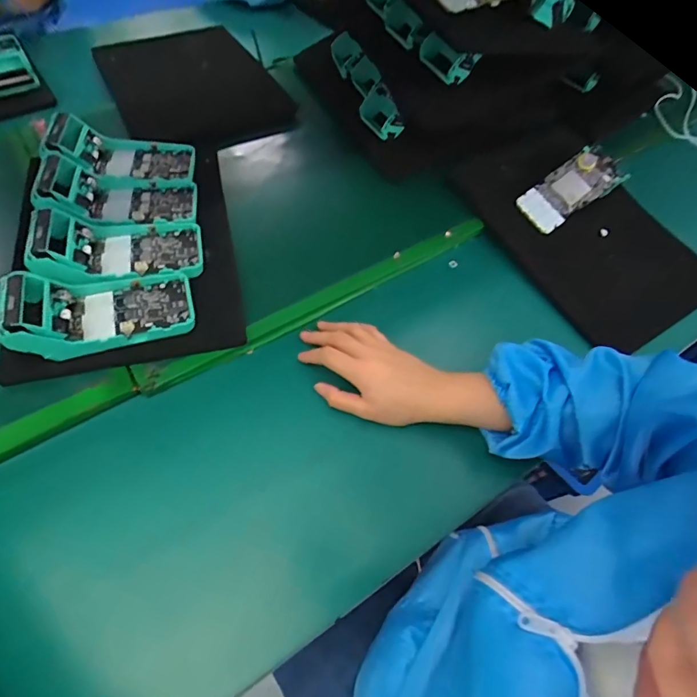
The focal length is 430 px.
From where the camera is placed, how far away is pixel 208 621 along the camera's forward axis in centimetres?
49.4

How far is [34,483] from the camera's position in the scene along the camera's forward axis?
1.495 feet

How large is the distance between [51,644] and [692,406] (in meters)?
0.63

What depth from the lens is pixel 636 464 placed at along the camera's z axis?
1.245 ft

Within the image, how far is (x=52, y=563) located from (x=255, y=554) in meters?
0.21

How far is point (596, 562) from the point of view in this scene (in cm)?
29.1

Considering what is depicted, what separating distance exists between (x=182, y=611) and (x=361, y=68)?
2.549 feet

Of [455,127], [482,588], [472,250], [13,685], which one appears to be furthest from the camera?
[455,127]

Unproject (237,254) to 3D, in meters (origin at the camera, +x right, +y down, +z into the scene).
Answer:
(-0.217, -0.184, 0.834)

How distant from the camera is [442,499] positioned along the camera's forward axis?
522 mm

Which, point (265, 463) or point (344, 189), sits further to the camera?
point (344, 189)

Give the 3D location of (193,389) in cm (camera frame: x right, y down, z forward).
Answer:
(-18.3, 4.9, 50.5)

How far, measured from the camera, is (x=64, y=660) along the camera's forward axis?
42.8cm

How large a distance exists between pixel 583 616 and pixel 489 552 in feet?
0.56

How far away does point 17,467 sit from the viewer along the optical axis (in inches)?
17.66

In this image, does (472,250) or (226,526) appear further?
(472,250)

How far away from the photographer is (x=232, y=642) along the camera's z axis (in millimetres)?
491

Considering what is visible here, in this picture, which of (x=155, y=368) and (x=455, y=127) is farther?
(x=455, y=127)

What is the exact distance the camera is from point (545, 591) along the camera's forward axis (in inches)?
11.14

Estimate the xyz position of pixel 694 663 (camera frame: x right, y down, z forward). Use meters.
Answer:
(0.071, 0.064, 0.087)

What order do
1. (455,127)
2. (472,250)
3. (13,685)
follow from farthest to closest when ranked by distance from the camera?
(455,127) > (472,250) > (13,685)

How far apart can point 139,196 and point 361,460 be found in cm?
44.5

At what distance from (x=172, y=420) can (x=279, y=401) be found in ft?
0.42
